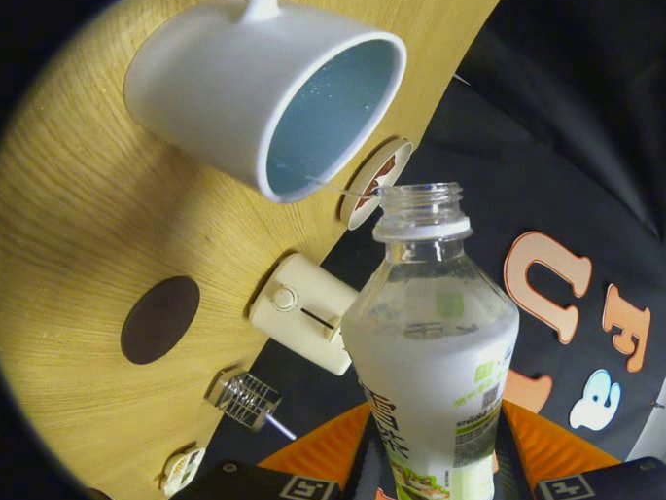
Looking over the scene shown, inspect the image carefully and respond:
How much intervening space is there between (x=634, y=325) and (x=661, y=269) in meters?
0.384

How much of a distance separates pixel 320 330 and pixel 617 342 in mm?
977

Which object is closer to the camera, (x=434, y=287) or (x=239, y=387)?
(x=434, y=287)

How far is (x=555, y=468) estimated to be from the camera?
5.5 cm

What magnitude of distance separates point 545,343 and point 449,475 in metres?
0.776

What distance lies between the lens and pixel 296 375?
62.3 cm

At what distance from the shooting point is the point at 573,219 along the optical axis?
78.0cm

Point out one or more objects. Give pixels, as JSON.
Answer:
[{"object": "white cup", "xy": [267, 93]}, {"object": "round roll", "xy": [375, 184]}, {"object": "dark oval coaster", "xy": [161, 320]}, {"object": "clear plastic bottle", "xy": [433, 336]}, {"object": "wooden table", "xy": [82, 198]}]

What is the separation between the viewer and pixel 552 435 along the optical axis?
7.3cm

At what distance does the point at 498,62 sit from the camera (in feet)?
2.270

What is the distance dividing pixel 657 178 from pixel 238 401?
4.500 feet

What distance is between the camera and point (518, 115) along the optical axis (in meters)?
0.796

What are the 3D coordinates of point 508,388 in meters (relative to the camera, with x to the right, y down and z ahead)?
(0.403, 0.392, 0.616)

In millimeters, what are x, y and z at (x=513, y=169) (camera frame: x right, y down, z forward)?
(517, -289, 811)

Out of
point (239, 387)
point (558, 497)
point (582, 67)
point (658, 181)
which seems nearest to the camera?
point (558, 497)

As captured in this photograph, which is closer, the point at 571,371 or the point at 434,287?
the point at 434,287

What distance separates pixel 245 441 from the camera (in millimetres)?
577

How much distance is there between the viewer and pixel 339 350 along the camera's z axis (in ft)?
1.281
